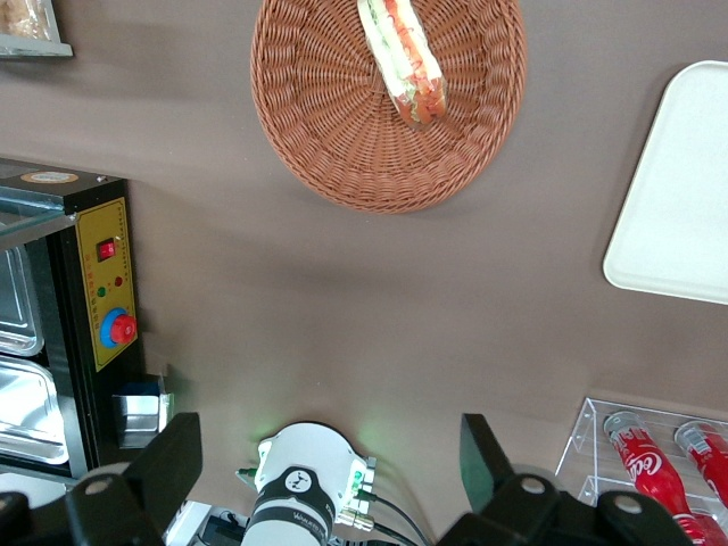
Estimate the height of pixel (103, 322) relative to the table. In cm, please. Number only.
8.8
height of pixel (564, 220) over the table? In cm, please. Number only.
0.0
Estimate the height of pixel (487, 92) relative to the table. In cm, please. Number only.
1.5
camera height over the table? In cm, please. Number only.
56.1
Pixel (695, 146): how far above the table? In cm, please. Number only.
0.0
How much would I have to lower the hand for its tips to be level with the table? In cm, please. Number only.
43.4
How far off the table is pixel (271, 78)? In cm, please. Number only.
3.3
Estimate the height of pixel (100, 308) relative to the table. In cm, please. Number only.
8.9
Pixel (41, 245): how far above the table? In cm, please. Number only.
13.7
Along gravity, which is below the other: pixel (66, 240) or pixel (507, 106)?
pixel (507, 106)
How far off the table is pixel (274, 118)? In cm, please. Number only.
4.0
